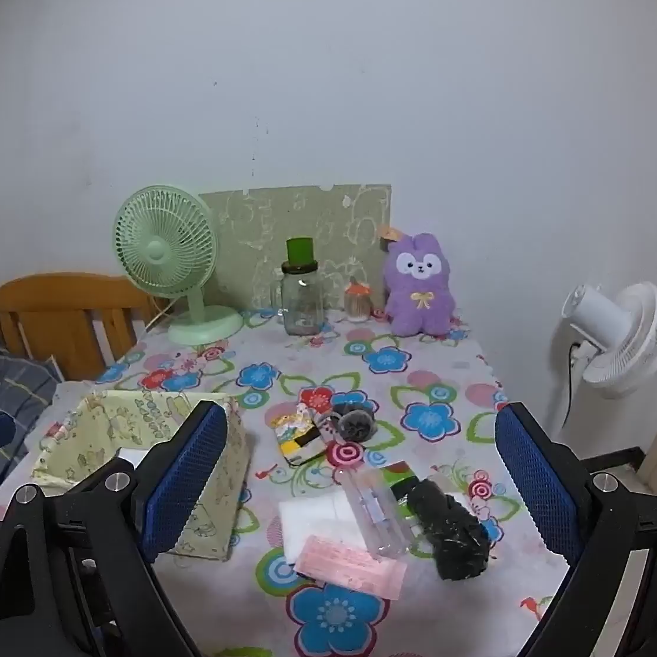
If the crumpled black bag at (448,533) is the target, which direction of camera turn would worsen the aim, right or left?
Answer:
left
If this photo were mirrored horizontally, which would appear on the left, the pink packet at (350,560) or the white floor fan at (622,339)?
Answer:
the white floor fan
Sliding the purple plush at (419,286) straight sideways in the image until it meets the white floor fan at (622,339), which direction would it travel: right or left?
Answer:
right
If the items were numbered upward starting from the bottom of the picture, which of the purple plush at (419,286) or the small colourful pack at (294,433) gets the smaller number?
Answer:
the small colourful pack
